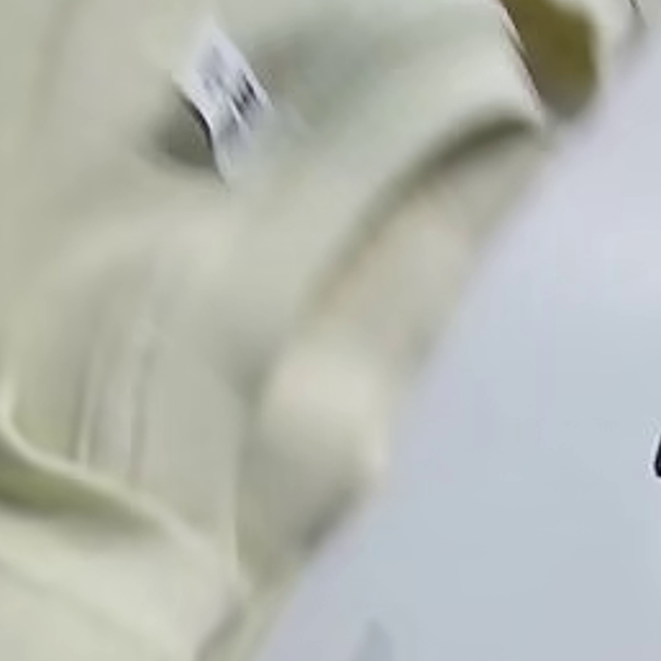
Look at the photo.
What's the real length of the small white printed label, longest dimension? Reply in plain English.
Roughly 18 mm.
